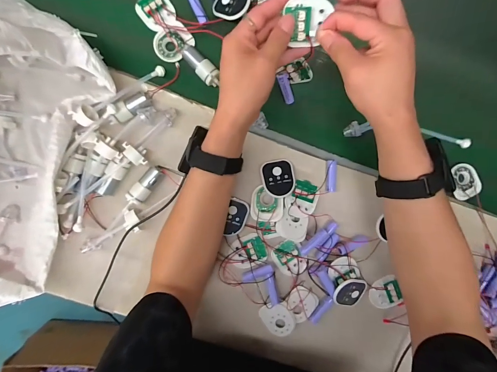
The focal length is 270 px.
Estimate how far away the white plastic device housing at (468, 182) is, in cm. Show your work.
Endpoints: (464, 162), (464, 201)
True span ≈ 6.4 cm
Apparent span = 201 − 162 = 39 px
Distance from the camera = focal length × true span ÷ apparent span = 270 × 6.4 ÷ 39 = 44.3 cm
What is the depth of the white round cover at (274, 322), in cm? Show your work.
Endpoints: (260, 319), (295, 319)
True span ≈ 5.3 cm
Apparent span = 295 − 260 = 35 px
Distance from the camera = focal length × true span ÷ apparent span = 270 × 5.3 ÷ 35 = 40.9 cm
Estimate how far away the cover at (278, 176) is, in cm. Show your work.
Endpoints: (278, 159), (278, 198)
True span ≈ 5.9 cm
Apparent span = 198 − 159 = 39 px
Distance from the camera = focal length × true span ÷ apparent span = 270 × 5.9 ÷ 39 = 40.8 cm
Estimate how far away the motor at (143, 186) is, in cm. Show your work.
Endpoints: (157, 167), (129, 201)
True span ≈ 6.3 cm
Apparent span = √((157 − 129)² + (201 − 167)²) = 44 px
Distance from the camera = focal length × true span ÷ apparent span = 270 × 6.3 ÷ 44 = 38.7 cm
